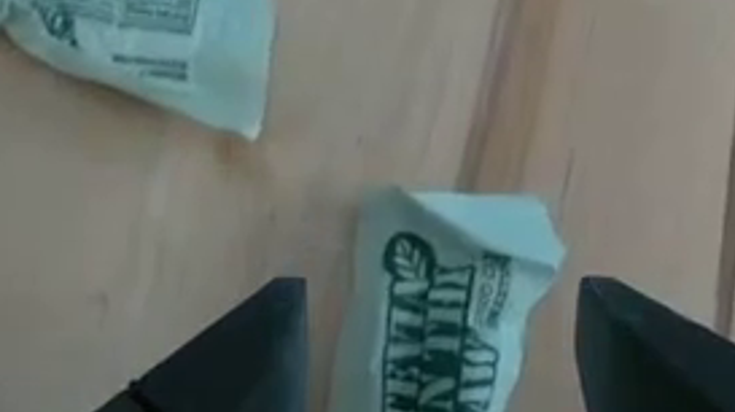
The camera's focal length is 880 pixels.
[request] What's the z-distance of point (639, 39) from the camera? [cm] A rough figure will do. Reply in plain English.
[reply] Estimated at 15 cm.
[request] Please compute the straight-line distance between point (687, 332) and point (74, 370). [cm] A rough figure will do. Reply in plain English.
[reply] 8 cm or so.
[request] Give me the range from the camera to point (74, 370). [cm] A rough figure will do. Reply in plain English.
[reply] Close to 12 cm.
